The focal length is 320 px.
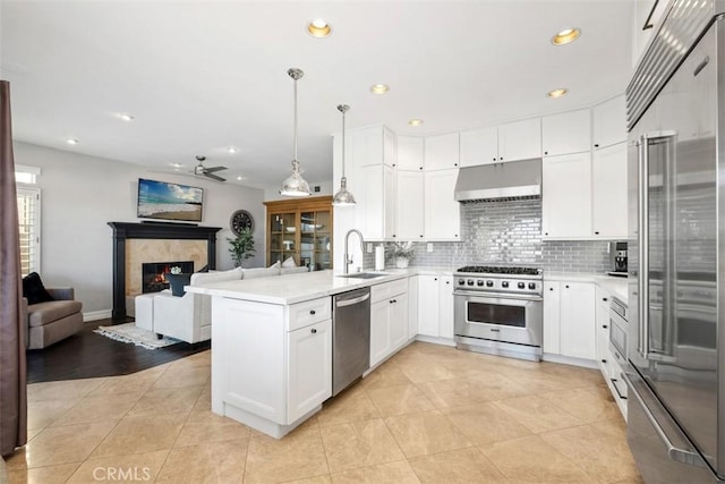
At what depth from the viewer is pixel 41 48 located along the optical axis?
7.79 ft

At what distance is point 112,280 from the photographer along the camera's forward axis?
558 cm

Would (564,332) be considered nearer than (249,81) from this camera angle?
No

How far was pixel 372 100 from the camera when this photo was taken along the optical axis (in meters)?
3.23

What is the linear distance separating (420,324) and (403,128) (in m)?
2.50

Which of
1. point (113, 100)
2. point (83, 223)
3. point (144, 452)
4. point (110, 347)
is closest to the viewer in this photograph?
point (144, 452)

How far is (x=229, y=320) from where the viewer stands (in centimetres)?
228

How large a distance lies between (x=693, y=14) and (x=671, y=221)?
648 millimetres

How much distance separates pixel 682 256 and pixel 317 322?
1.93m

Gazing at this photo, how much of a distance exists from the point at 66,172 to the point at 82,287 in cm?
184

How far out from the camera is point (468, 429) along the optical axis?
222 centimetres

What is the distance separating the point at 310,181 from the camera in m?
7.53

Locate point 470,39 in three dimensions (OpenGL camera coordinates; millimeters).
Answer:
(765, 1434, -2270)

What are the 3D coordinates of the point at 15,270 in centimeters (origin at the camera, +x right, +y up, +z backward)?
(-205, -17, -189)

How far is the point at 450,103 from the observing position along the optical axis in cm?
332

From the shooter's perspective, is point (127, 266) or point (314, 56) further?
point (127, 266)

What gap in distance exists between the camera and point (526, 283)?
11.5 feet

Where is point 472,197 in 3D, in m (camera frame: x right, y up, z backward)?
(1.32, 0.53, -3.83)

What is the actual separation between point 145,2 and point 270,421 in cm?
274

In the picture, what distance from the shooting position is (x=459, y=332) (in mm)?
3881

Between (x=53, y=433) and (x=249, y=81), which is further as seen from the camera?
(x=249, y=81)

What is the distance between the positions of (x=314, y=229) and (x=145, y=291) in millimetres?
3502

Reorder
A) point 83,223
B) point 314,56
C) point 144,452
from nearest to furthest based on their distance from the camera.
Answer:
point 144,452, point 314,56, point 83,223
